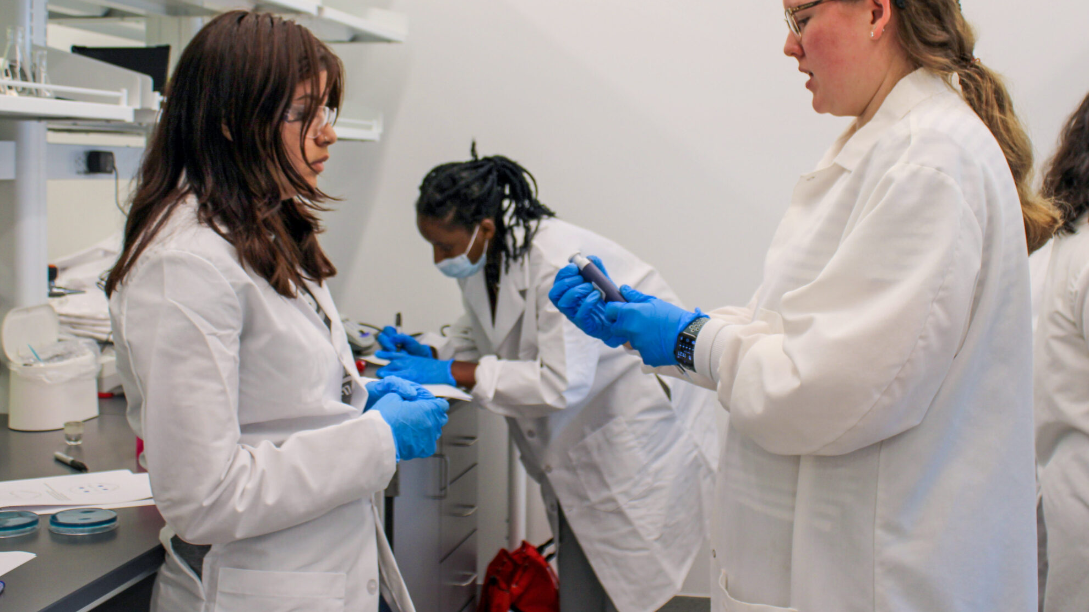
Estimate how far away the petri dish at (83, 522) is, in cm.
130.5
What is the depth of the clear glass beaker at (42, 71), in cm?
169.8
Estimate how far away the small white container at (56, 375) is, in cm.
190.4
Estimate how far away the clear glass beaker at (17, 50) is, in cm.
169.0
